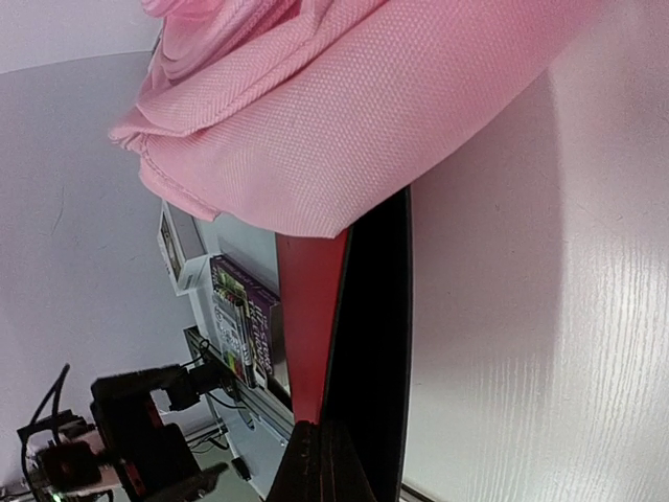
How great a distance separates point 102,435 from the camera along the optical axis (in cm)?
23.1

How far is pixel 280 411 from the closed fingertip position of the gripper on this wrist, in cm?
47.5

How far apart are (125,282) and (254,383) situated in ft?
1.639

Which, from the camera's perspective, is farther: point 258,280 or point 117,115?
point 117,115

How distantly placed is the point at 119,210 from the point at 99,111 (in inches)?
10.08

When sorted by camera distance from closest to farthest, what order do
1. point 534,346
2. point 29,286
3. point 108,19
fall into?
point 534,346 → point 108,19 → point 29,286

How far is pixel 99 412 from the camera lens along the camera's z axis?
0.233m

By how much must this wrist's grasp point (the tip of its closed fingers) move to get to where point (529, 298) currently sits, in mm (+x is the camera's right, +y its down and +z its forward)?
(112, -25, 86)

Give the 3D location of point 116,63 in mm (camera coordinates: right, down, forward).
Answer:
(-535, -479, 722)

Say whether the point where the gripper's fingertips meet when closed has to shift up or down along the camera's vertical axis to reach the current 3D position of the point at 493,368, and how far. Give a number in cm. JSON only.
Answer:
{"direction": "down", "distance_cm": 2.5}

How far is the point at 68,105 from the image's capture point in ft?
2.180

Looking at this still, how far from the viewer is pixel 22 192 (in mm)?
618

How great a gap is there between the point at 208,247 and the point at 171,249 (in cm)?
13.1

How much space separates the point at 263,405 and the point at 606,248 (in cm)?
56.9

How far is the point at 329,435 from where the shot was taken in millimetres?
81

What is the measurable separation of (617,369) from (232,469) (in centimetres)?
123.8

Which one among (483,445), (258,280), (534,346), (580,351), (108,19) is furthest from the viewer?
(108,19)

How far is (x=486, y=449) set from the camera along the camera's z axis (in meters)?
0.224

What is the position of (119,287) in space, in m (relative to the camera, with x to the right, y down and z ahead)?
(-0.507, 0.086, 0.779)

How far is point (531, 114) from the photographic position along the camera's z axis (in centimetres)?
15.4

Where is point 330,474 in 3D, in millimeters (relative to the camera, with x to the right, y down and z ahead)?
(1, 47, 66)

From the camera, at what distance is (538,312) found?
17.7 centimetres

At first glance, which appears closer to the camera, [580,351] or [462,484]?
[580,351]

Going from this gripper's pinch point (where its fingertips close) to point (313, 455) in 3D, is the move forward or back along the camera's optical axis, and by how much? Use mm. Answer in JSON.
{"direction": "back", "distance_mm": 21}

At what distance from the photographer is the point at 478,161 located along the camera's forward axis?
187 millimetres

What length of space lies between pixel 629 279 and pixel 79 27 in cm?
92.1

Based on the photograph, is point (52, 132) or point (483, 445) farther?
point (52, 132)
